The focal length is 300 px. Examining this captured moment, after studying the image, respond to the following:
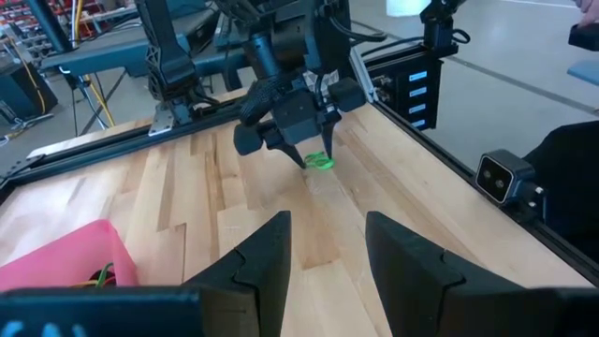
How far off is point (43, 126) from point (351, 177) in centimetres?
409.5

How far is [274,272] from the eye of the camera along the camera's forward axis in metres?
0.07

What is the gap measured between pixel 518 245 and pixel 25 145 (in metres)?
3.96

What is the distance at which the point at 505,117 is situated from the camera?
1895 mm

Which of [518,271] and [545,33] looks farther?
[545,33]

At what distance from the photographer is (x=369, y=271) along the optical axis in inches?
12.20

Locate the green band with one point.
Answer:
(321, 161)

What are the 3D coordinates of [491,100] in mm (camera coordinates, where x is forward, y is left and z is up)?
(2081, -1314, 491)

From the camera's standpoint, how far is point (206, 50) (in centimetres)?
93.1

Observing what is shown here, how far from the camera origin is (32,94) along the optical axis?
3.42 meters

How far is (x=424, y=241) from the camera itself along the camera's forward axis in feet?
0.27

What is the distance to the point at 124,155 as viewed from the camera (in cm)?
62.8

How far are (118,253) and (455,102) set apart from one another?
7.619ft

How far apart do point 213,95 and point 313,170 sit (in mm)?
431

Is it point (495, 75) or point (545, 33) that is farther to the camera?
point (545, 33)

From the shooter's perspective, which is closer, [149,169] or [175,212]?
[175,212]

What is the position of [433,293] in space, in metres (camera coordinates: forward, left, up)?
(0.062, -0.027, -0.025)

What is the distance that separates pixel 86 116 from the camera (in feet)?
10.71
